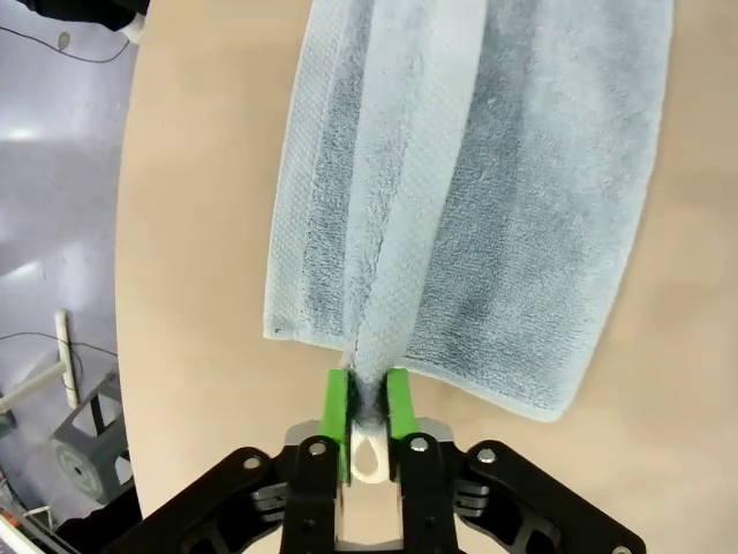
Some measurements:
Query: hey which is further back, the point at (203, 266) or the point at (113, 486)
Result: point at (113, 486)
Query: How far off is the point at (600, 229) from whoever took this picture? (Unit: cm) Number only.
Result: 16.9
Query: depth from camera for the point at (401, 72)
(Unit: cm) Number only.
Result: 16.4
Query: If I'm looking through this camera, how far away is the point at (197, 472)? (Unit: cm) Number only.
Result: 26.9
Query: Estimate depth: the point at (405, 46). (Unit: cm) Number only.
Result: 16.0
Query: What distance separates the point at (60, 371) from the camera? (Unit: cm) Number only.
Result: 146.7
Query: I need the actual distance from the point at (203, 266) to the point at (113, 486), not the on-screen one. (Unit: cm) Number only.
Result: 143.1
